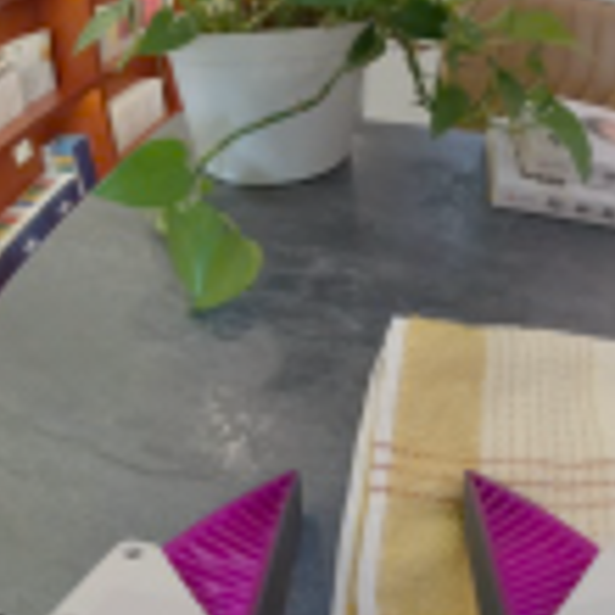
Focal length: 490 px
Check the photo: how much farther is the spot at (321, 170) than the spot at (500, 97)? 5.4 cm
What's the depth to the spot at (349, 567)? 16.6 cm
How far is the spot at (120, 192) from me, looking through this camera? 26.1 cm
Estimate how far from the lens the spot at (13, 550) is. 17.7 cm
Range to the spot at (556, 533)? 10.8 cm
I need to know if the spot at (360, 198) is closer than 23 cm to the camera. nope
